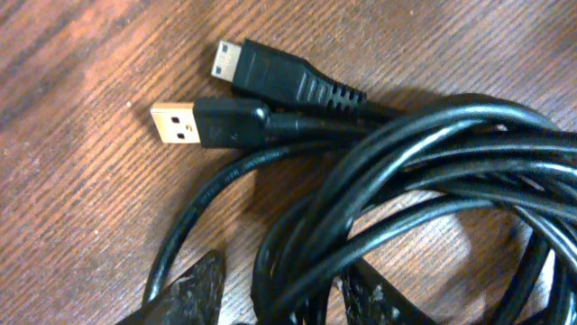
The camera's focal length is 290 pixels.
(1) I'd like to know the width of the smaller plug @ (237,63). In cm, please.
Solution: 1.5 cm
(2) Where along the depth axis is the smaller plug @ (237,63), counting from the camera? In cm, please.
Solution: It's about 8.6 cm away.
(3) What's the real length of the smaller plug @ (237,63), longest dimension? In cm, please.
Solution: Approximately 5.0 cm.
